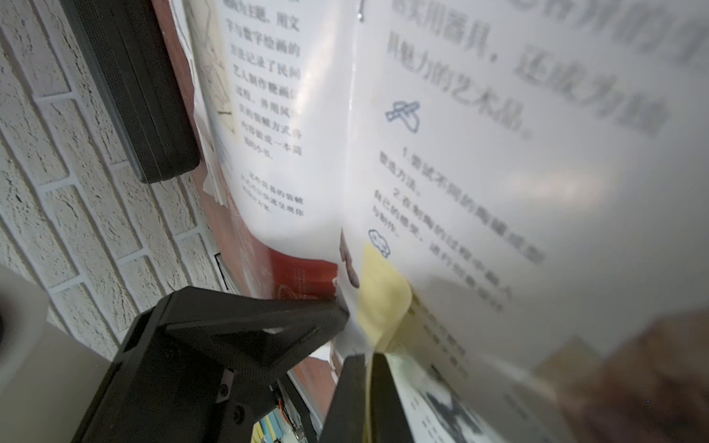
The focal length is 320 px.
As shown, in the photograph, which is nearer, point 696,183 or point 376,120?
point 696,183

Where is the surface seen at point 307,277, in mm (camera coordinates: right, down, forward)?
(-20, 22, 141)

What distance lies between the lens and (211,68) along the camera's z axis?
0.101 m

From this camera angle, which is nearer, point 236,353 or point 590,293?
point 590,293

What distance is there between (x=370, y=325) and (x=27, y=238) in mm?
634

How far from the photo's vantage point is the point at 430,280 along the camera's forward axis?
0.261 ft

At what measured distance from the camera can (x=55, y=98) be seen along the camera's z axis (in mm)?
488

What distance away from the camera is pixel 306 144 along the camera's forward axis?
0.089 m

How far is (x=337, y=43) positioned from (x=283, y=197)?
0.189ft

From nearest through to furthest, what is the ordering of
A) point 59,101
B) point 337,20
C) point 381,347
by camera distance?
1. point 337,20
2. point 381,347
3. point 59,101

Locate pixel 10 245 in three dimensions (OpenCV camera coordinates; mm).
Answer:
(-509, 31, 506)

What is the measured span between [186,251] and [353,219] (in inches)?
24.86

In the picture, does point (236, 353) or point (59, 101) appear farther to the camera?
point (59, 101)

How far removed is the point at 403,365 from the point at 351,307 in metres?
0.030

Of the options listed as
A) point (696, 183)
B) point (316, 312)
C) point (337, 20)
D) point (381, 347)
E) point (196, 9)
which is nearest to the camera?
point (696, 183)

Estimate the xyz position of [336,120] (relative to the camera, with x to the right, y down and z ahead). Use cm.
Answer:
(-0.4, -2.4, 7.9)

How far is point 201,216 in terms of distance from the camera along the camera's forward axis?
2.094ft

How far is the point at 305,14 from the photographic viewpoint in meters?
0.064

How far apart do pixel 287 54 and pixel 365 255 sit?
0.057 m

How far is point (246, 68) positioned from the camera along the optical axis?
85mm

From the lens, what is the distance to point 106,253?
57.2 centimetres

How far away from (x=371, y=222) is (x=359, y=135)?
24 mm

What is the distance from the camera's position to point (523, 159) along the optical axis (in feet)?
0.146
